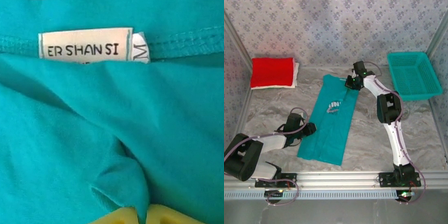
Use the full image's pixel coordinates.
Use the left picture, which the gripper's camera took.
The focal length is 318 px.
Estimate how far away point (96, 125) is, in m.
0.102
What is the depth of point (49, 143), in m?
0.111
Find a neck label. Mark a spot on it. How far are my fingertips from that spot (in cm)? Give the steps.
Where the fingertips would meet: pixel (141, 223), depth ≈ 9.3 cm
Neck label: pixel (92, 46), depth ≈ 10.4 cm
Ahead = object depth - fingertip depth = 10.4 - 9.3 = 1.1 cm
Right of the fingertips ≈ -1.6 cm
Down from the fingertips ≈ -5.4 cm
Straight-line distance = √(ahead² + right² + down²) = √(1.1² + (-1.6)² + (-5.4)²) = 5.7 cm
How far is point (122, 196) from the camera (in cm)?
9.0
